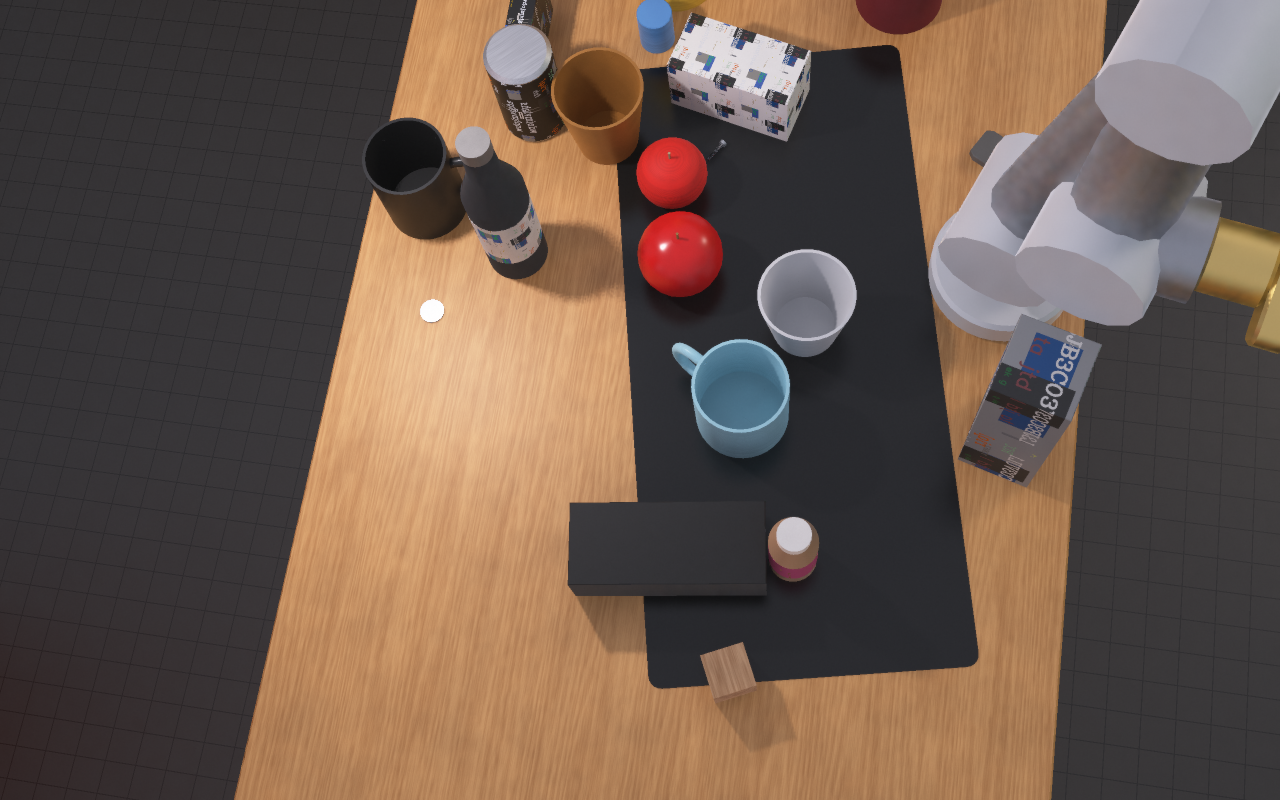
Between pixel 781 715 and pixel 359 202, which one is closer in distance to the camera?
pixel 781 715

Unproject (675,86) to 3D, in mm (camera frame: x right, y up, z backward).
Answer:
(35, 312, -1438)

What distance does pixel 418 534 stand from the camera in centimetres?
136.1

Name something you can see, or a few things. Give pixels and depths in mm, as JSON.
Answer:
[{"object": "coin", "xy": [432, 311], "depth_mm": 1427}, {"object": "bottle", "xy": [793, 549], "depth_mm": 1224}]

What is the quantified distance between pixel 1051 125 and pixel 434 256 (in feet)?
2.057

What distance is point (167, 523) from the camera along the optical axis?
6.876 feet

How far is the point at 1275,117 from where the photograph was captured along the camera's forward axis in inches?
84.15

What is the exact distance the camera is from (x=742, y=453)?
1339mm

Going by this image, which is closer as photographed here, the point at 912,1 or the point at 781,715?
the point at 781,715

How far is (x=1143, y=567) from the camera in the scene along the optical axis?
1955 millimetres

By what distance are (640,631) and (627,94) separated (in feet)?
1.735

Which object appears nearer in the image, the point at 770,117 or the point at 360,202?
the point at 770,117

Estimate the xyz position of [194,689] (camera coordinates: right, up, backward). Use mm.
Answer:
(-623, -405, -2018)

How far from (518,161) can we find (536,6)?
15.4 centimetres

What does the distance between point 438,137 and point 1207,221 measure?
0.699 metres

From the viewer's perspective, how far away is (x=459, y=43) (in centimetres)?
151.9

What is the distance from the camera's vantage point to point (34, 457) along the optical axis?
2146 millimetres

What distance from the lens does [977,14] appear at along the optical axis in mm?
1476
